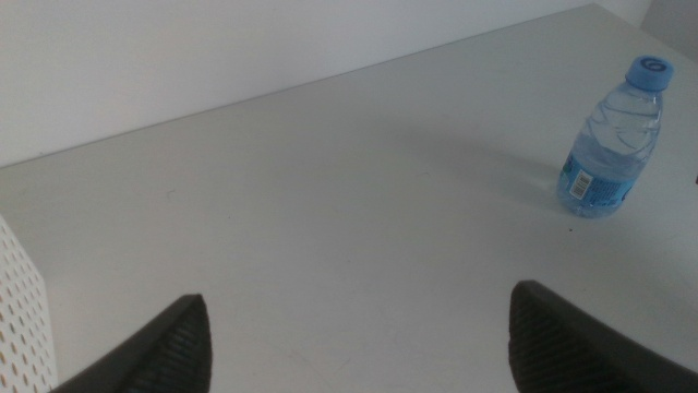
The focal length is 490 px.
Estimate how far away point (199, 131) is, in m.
0.603
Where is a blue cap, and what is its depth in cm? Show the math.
Position in the image: (650, 71)
Edge pixels: (631, 67), (670, 80)
Size in the image = √((670 - 631)² + (80 - 67)²) = 41 px
Physical size ≈ 3.2 cm
Distance = focal length · physical size / size in the image = 490 · 3.2 / 41 = 38.2 cm
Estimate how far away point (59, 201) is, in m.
0.527
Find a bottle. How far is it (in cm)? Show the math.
Position in the image: (616, 137)
Edge pixels: (573, 212), (665, 60)
Size in the image = √((665 - 573)² + (212 - 60)²) = 178 px
Physical size ≈ 16.4 cm
Distance = focal length · physical size / size in the image = 490 · 16.4 / 178 = 45.1 cm
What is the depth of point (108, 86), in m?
0.551
